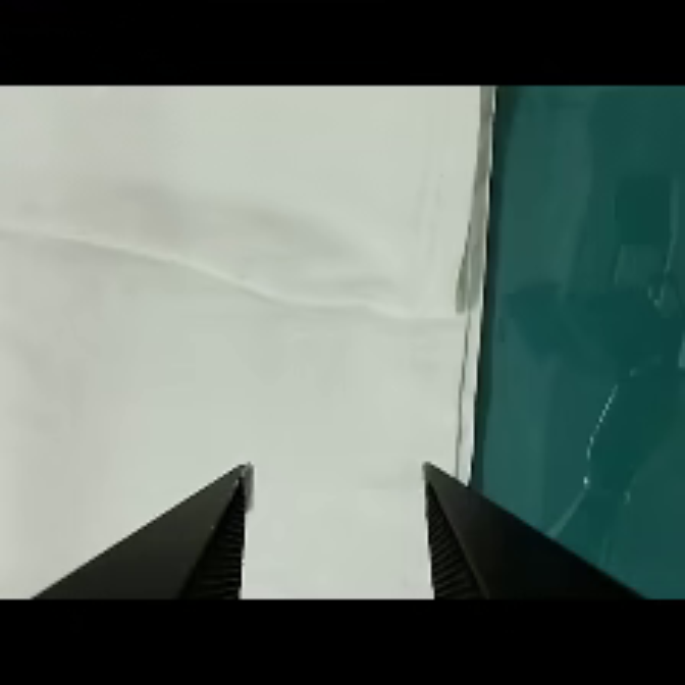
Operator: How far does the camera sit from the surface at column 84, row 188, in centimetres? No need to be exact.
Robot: 39 cm
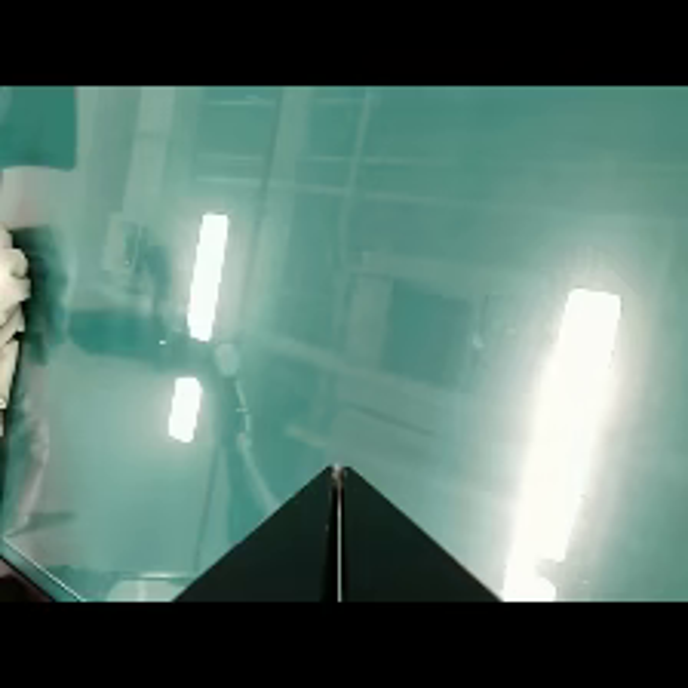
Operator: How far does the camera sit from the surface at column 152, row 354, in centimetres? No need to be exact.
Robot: 65 cm
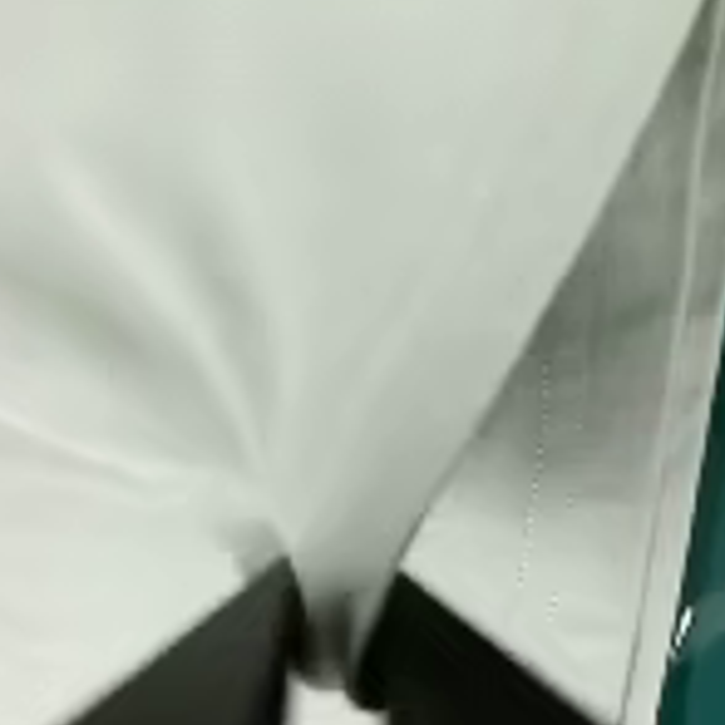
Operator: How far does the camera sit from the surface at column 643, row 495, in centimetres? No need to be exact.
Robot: 23 cm
